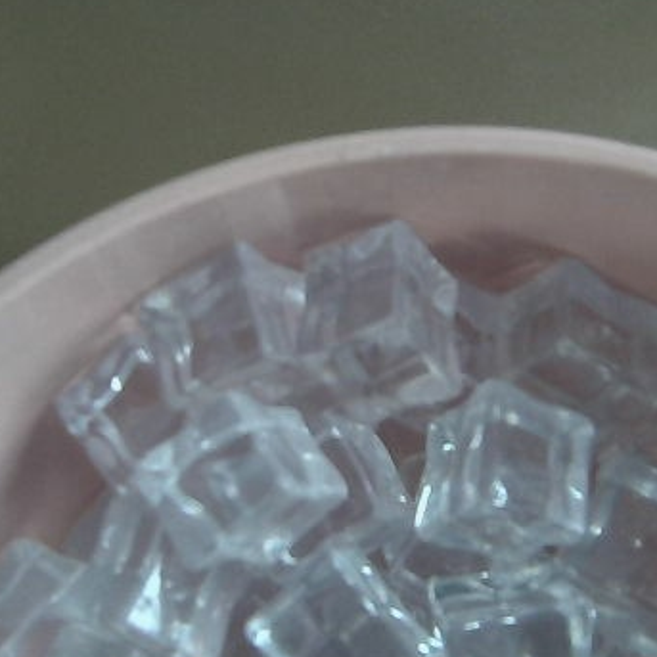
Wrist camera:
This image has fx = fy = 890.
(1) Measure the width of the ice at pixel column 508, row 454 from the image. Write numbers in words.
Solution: Three centimetres.
